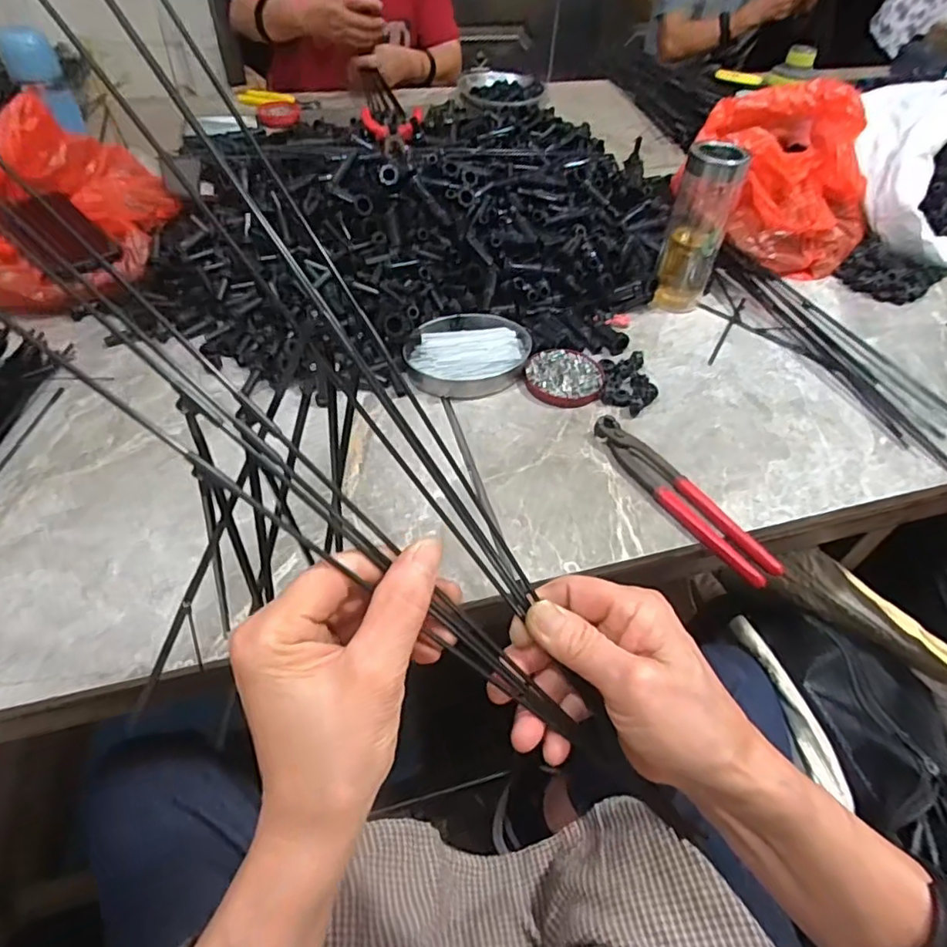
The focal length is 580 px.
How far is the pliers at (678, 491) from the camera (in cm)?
50.9
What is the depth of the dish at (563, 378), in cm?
61.6
